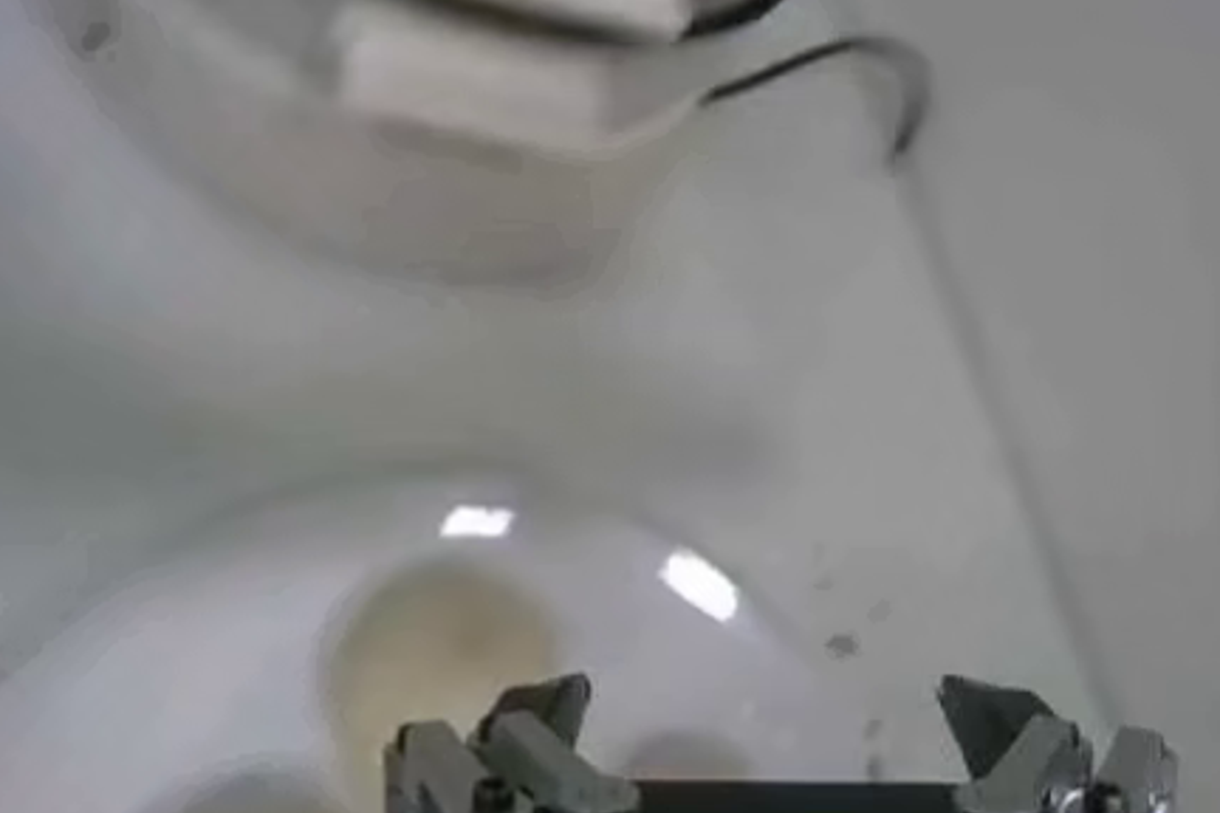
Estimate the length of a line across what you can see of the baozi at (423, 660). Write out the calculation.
Physical size ≈ 7.7 cm
Edge pixels: (332, 724), (522, 592)
Size in pixels = sqrt((522 - 332)^2 + (724 - 592)^2) = 231 px
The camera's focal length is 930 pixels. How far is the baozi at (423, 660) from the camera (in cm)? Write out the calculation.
Depth = focal length * physical size / size in pixels = 930 * 7.7 / 231 = 31.0 cm
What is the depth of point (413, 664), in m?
0.320
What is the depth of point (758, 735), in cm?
36.0
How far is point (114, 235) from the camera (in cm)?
33.7
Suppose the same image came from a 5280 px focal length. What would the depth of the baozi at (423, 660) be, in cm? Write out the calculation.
Depth = focal length * physical size / size in pixels = 5280 * 7.7 / 231 = 176.0 cm
